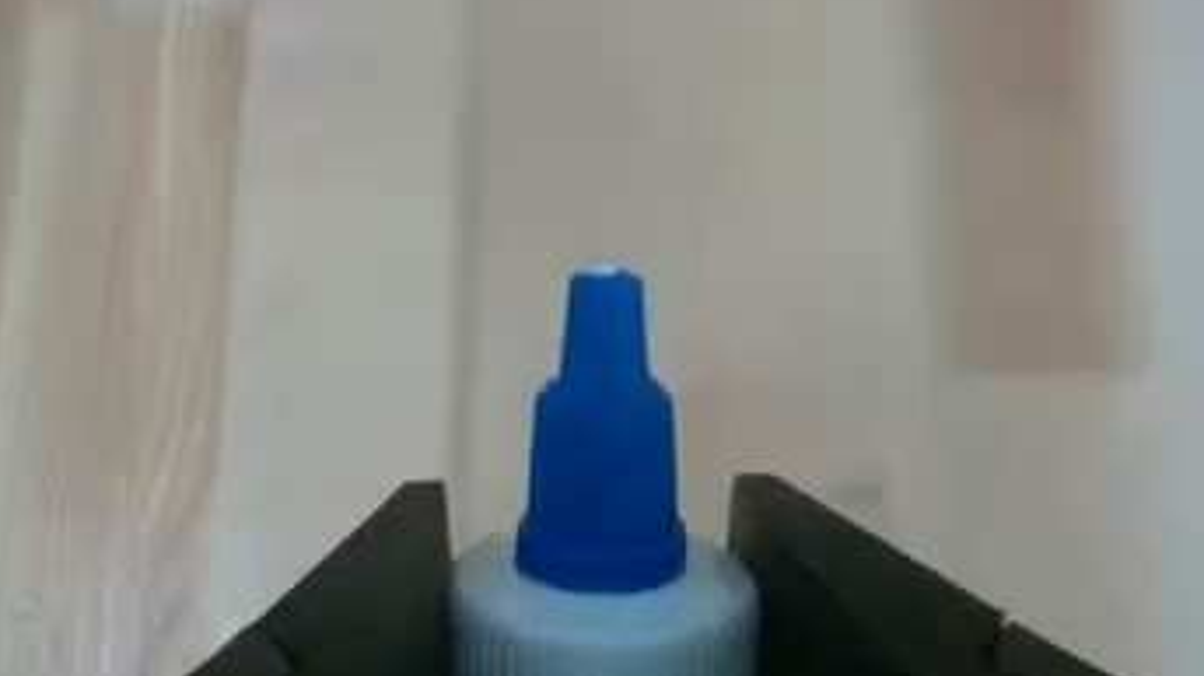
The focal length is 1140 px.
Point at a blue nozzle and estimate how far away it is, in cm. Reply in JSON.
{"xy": [603, 530], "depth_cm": 9.2}
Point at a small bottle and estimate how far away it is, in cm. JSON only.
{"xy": [603, 604], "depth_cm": 9.0}
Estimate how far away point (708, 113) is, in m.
0.224
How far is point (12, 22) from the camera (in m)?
0.224
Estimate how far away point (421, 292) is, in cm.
21.6
